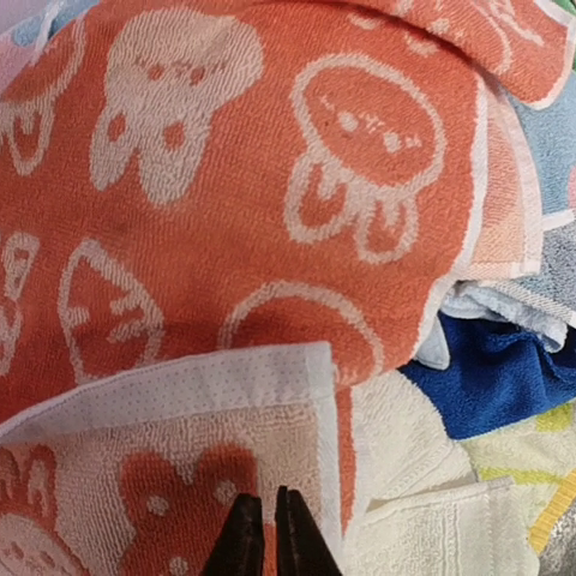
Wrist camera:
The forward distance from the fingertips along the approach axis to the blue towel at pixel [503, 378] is 5.6 centimetres.
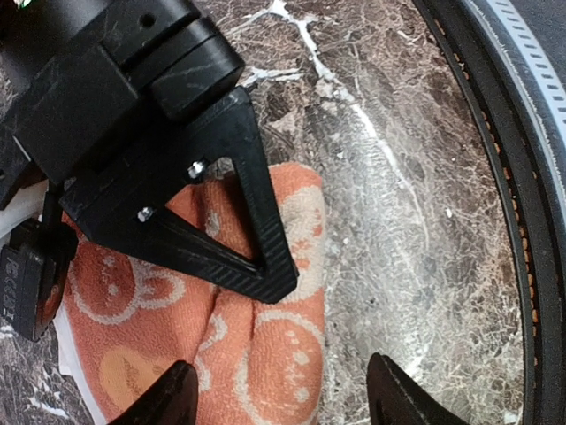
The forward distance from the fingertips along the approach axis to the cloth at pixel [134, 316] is 3.7 centimetres.
